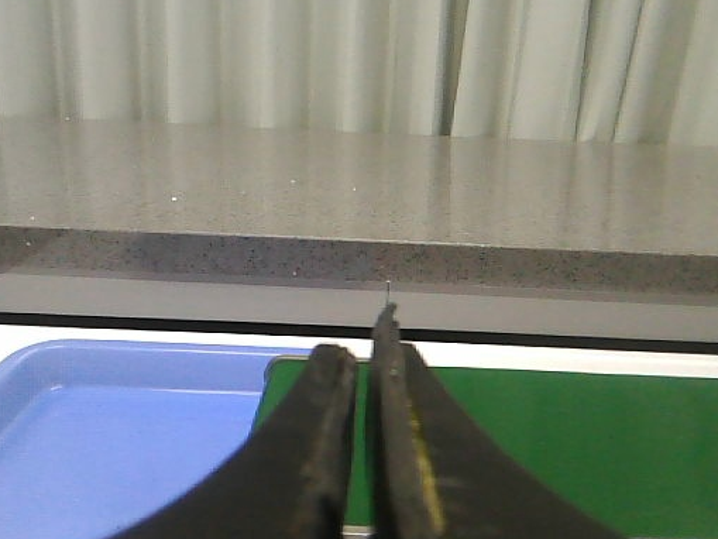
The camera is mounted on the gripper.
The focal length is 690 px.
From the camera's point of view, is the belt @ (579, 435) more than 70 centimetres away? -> Nope.
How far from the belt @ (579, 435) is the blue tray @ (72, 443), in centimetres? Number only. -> 32.4
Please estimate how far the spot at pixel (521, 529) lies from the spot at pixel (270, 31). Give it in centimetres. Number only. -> 108.2
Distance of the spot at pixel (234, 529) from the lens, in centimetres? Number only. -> 6.4
